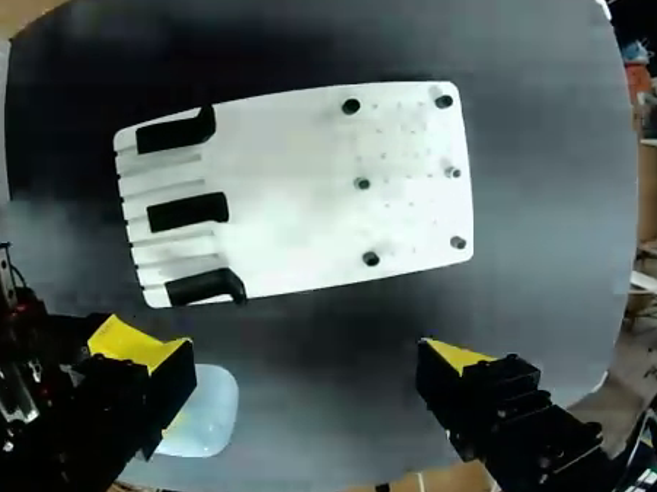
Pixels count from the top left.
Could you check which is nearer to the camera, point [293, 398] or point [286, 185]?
point [286, 185]

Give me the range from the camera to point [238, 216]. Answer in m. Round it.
0.23 meters

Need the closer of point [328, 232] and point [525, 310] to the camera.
point [328, 232]

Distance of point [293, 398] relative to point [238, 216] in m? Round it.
0.19 meters

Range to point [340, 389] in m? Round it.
0.28 meters

